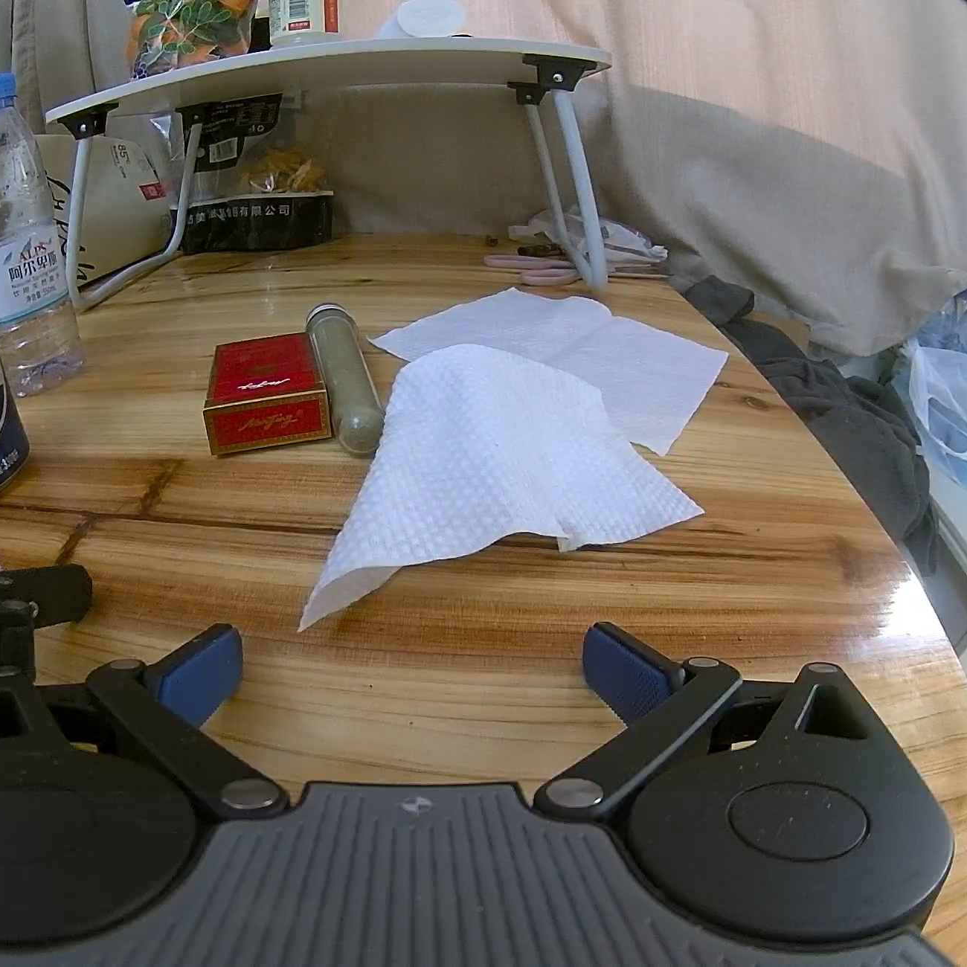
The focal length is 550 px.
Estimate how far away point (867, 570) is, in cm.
17.2
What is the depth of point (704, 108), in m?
0.453
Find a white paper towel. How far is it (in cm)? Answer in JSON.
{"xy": [654, 377], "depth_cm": 29.9}
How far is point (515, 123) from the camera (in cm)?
50.8
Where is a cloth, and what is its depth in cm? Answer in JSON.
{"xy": [857, 417], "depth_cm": 32.4}
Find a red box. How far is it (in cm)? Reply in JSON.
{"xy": [266, 394], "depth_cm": 22.8}
